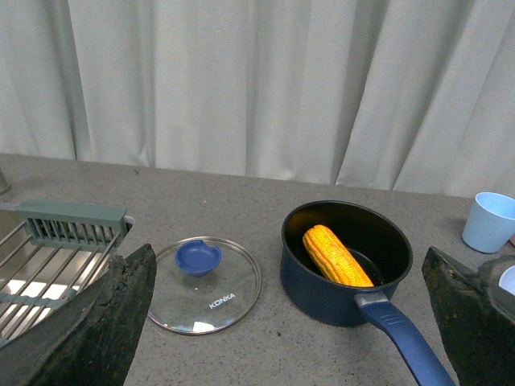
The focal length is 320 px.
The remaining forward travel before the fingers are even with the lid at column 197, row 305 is 0.217 m.
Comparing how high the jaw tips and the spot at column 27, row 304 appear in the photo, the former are higher.
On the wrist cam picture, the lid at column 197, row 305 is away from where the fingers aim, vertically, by 0.269 m down.
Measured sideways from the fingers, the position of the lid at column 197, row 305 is 0.089 m left.
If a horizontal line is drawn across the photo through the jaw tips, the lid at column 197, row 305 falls below it.
